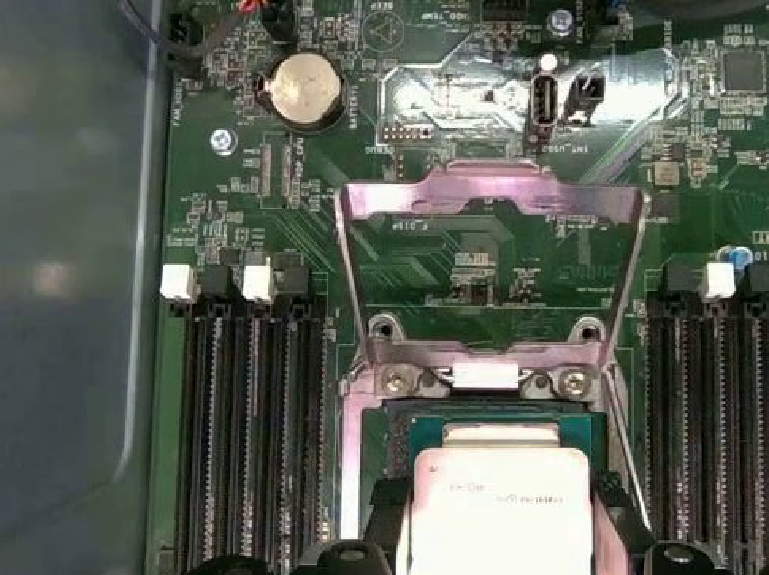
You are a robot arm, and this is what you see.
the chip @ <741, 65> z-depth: 7.0 inches
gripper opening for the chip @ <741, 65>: 0.4 inches
